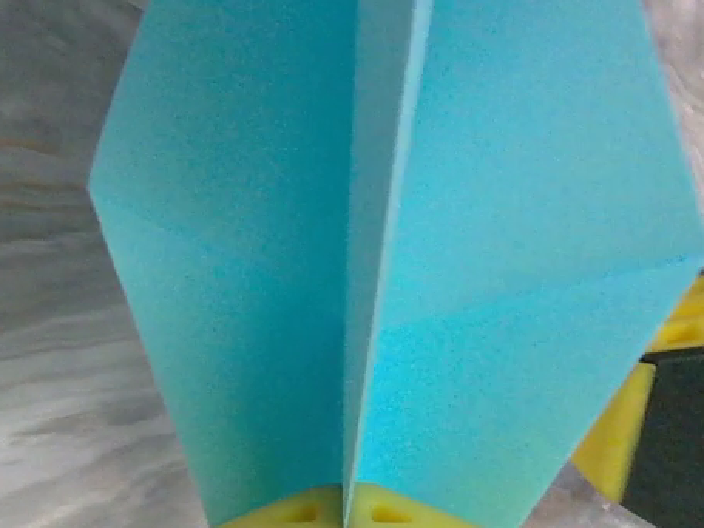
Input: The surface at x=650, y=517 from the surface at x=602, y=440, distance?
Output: 0.8 in
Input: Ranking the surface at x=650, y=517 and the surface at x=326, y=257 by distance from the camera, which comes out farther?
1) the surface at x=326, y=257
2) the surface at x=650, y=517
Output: 2
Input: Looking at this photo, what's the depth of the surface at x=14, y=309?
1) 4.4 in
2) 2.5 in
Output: 1
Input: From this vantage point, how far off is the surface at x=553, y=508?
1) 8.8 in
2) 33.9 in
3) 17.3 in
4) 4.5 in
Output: 1
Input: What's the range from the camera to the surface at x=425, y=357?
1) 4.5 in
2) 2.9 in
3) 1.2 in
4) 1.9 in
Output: 2
